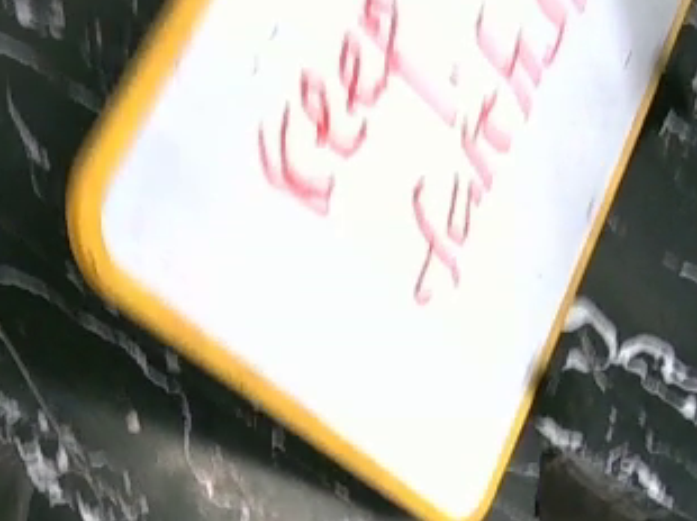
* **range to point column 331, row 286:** 245 millimeters.
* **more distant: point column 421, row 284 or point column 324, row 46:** Point column 421, row 284.
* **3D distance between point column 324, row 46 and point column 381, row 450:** 121 millimeters.
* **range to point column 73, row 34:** 342 millimeters.
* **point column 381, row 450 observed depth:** 270 millimeters.
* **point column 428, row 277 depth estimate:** 280 millimeters.
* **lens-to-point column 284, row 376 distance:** 233 millimeters.
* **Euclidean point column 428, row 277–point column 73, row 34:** 172 millimeters.
